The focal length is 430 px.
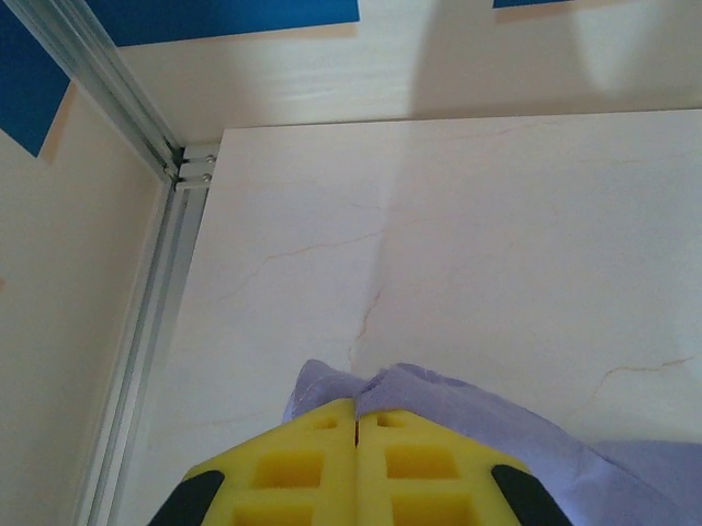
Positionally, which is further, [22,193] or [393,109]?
[393,109]

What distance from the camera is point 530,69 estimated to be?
0.446 meters

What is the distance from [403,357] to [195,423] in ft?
0.641

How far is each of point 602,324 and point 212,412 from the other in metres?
0.357

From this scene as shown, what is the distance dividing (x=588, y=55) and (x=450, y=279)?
0.876 ft

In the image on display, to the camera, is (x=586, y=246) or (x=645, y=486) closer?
(x=645, y=486)

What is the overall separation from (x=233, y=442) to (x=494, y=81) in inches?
17.46

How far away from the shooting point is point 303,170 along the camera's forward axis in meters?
0.495

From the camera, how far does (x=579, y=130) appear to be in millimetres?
471

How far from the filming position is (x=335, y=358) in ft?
1.294

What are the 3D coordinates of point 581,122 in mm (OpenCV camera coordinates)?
(256, -156, 476)

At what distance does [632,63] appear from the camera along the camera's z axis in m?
0.435

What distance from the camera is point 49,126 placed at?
39.0cm

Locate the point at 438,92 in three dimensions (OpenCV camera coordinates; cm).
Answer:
(9.6, -18.8, 47.6)

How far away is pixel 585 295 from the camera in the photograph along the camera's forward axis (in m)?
0.391

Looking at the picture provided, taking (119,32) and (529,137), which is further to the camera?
(529,137)

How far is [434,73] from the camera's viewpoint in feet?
1.493

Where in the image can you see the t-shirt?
[471, 400]
